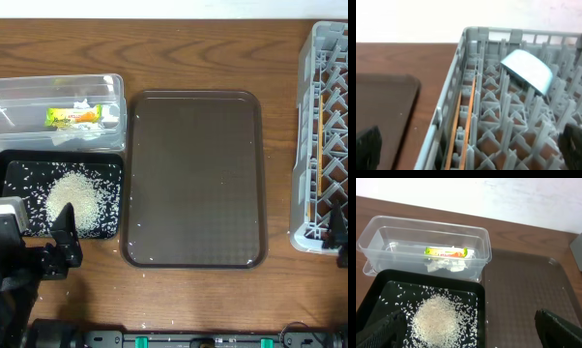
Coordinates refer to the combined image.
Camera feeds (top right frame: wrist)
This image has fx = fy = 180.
Could you work out how far sideways the hand needs to shift to line up with the pale blue bowl at (x=529, y=69)? Round it. right 11 centimetres
How far forward, along the gripper's axis, is the pale blue bowl at (x=529, y=69) from the tips of the jaws? Round it. 25 centimetres
